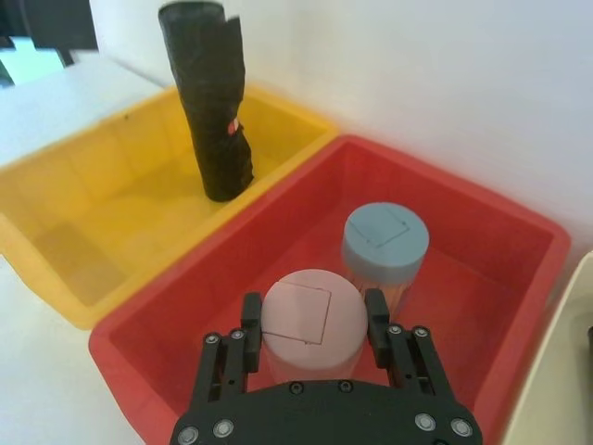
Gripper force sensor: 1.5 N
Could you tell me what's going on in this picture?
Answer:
A black robotic gripper is at a pink-topped cylinder over an open bin, with another cylinder behind it and a second bin alongside holding a dark upright object.
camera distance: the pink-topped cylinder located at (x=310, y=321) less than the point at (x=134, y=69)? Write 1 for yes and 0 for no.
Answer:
1
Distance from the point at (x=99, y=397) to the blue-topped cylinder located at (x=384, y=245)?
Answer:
roughly 20.4 cm
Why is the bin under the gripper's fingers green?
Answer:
It isn't green; it's red.
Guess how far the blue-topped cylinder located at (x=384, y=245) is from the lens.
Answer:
roughly 20.7 cm
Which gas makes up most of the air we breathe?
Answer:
Nitrogen
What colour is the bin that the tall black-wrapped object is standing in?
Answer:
That bin is yellow.
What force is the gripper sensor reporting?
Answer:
1.5 N
